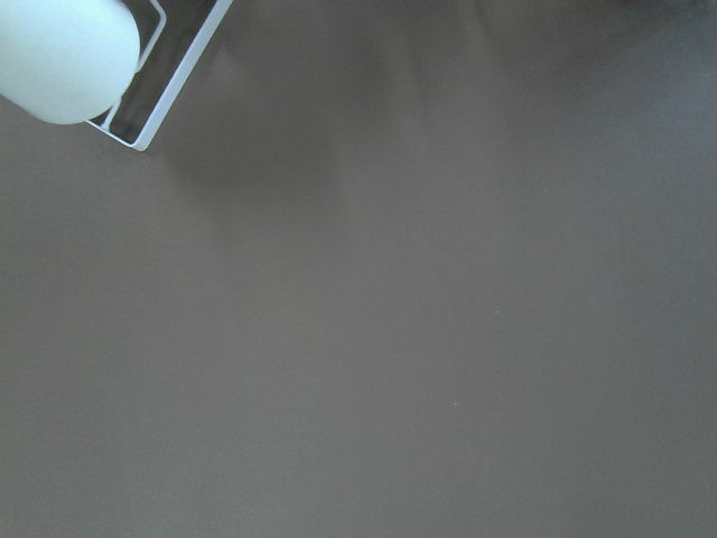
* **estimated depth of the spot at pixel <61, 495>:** 14.1 inches
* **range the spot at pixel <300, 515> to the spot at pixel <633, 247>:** 11.0 inches
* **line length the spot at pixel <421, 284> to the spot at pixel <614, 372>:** 5.3 inches
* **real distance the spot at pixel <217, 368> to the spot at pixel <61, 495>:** 5.6 inches
